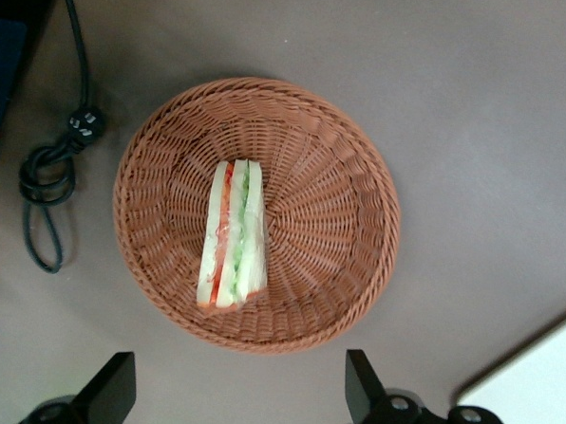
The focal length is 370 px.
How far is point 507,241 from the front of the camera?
0.395m

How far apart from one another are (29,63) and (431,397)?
62.6 centimetres

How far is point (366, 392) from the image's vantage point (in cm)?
11.2

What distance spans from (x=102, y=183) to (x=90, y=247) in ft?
0.291

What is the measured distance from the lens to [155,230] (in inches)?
16.68

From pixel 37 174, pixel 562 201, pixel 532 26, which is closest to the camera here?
pixel 532 26

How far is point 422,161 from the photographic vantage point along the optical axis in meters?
0.383

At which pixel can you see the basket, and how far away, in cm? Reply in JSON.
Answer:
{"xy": [319, 217], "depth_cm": 40.0}

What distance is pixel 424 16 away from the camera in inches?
13.54

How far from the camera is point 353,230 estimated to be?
40.8cm

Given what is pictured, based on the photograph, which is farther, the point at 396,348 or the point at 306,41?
the point at 396,348

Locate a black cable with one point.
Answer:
[48,185]

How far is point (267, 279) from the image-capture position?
41.3cm

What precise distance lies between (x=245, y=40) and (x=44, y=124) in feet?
0.841

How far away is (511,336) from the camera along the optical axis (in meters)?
0.428

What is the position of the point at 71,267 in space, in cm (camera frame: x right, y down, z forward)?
(-27.6, 7.2, 48.6)

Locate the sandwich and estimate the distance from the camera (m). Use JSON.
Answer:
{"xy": [233, 235], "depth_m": 0.340}

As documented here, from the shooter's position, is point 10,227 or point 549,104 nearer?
point 549,104

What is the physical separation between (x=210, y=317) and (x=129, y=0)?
35.0cm

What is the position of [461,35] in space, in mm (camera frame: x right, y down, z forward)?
(170, -168, 344)
